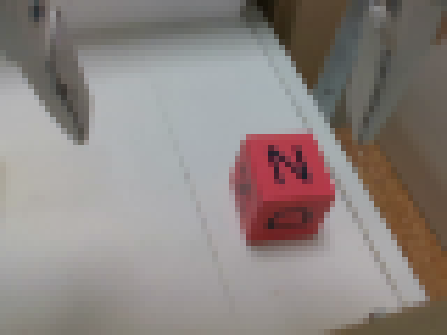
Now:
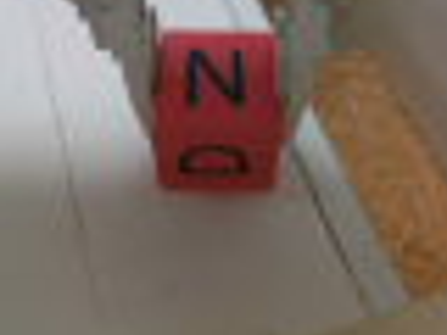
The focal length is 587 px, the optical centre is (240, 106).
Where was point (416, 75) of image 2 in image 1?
[408, 148]
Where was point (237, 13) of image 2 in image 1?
[295, 100]
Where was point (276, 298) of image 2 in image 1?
[342, 295]
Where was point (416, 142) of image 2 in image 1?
[407, 200]
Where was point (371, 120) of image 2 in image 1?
[372, 182]
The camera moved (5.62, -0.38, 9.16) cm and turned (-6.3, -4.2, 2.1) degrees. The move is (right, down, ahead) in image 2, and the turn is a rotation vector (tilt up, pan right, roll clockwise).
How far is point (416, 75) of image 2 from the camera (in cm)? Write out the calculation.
In image 1: (408, 148)
Lens distortion: small
With the camera's turn undone = (408, 148) rotated by (6.3, 4.2, -2.1) degrees = (456, 76)
Disparity in x = 456 - 416 = 40 px
Pixels from centre = 456 - 240 = 216 px
Depth = (focal length * move right - pixels from centre * move ahead) / disparity = (587 * 5.62 - 216 * 9.16) / 40 = (3298.94 - 1978.56) / 40 = 1320.38 / 40 = 33.0 cm
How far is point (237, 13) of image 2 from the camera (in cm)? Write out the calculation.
In image 1: (295, 100)
Lens distortion: small
With the camera's turn undone = (295, 100) rotated by (6.3, 4.2, -2.1) degrees = (338, 32)
Disparity in x = 338 - 237 = 101 px
Pixels from centre = 338 - 240 = 98 px
Depth = (focal length * move right - pixels from centre * move ahead) / disparity = (587 * 5.62 - 98 * 9.16) / 101 = (3298.94 - 897.68) / 101 = 2401.26 / 101 = 23.8 cm
